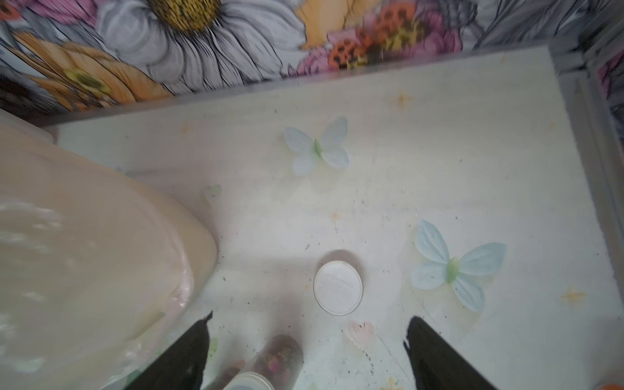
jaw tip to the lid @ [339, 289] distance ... 206 millimeters.
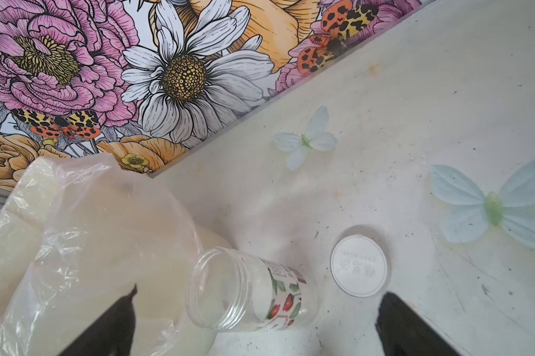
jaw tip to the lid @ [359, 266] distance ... 255 millimeters.
